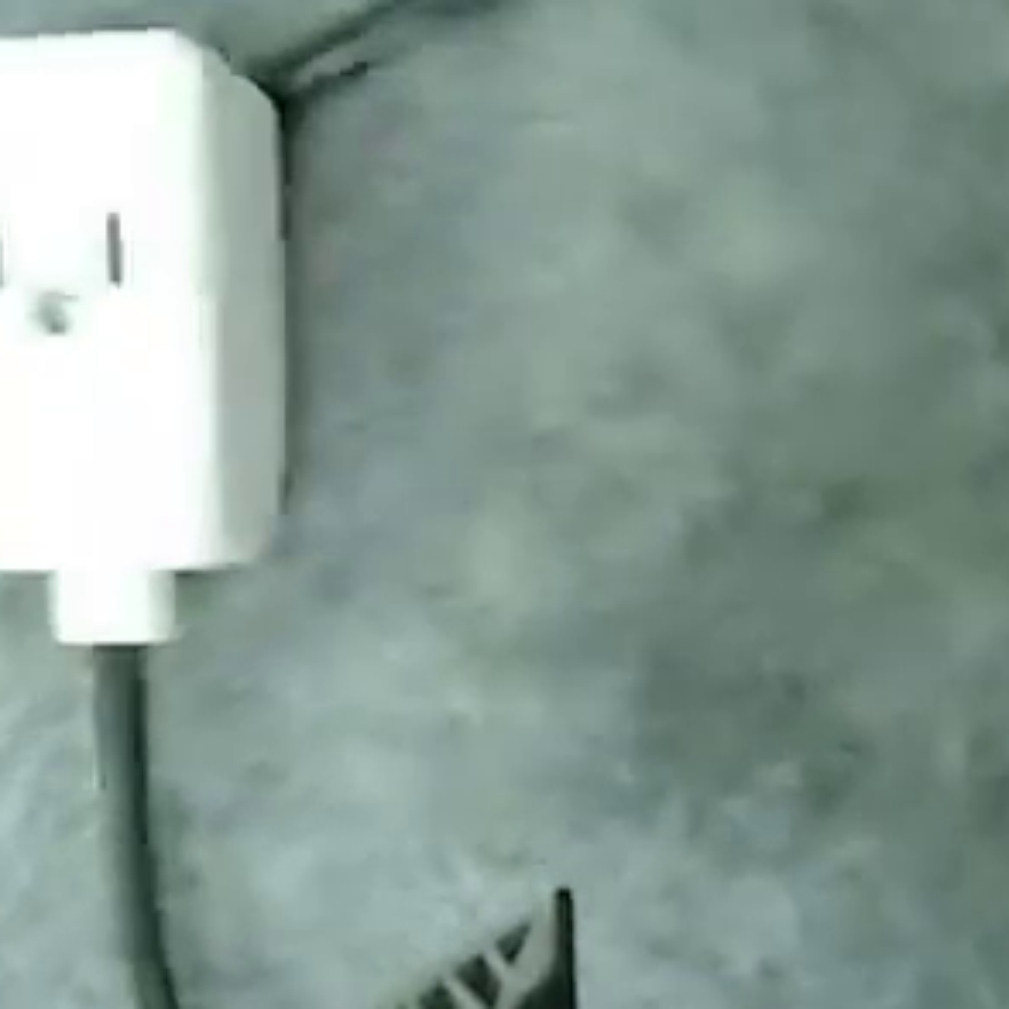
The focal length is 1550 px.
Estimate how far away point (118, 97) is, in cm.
11.8
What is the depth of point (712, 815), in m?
0.131
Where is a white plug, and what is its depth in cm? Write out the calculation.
Location: (90, 173)
Edge pixels: (84, 37), (119, 643)
Apparent span = √((119 − 84)² + (643 − 37)²) = 607 px
Real span ≈ 4.7 cm
Depth = focal length × real span ÷ apparent span = 1550 × 4.7 ÷ 607 = 12.0 cm
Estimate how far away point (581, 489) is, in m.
0.128
